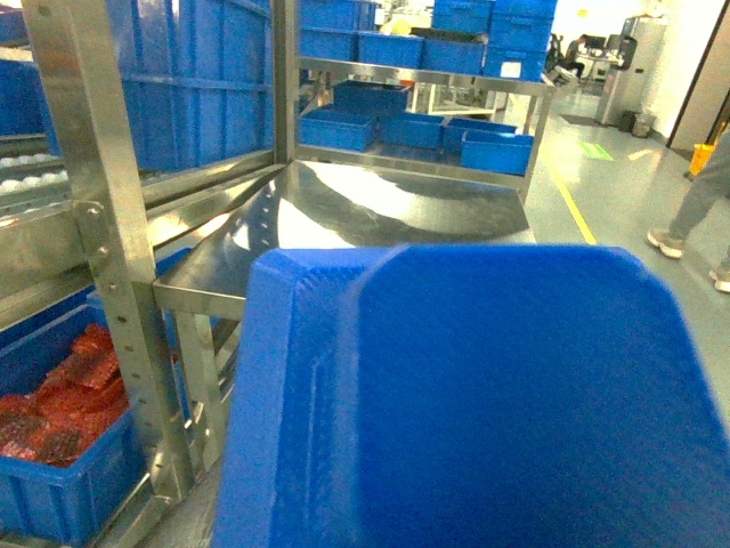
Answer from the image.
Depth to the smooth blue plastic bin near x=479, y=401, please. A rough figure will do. About 6 cm.
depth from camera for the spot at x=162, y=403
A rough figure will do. About 69 cm.
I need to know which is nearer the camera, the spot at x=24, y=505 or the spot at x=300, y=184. The spot at x=24, y=505.
